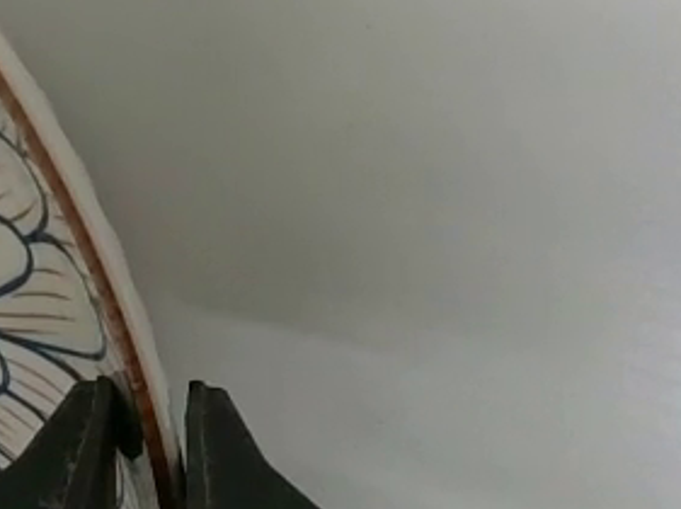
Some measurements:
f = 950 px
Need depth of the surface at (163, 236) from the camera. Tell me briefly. Roughly 15.8 cm.
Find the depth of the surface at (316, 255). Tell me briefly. Close to 15.2 cm.
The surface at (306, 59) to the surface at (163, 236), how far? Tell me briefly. Somewhere around 3.9 cm.
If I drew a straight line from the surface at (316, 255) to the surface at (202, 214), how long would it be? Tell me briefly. Looks like 2.0 cm.
